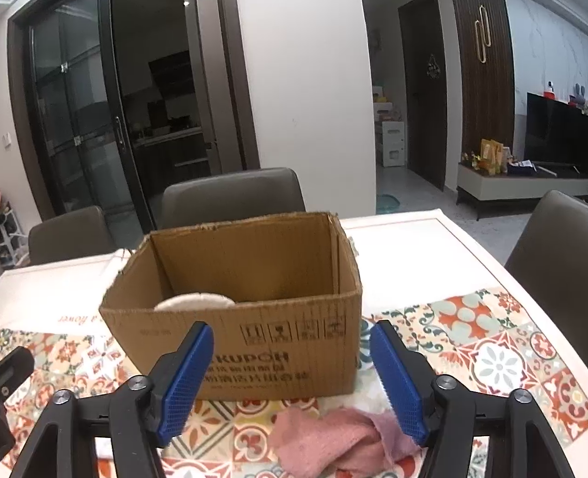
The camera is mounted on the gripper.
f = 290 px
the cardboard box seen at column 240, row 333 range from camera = 22 centimeters.
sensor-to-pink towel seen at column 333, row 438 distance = 20 centimeters.
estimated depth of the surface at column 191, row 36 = 126 centimeters.
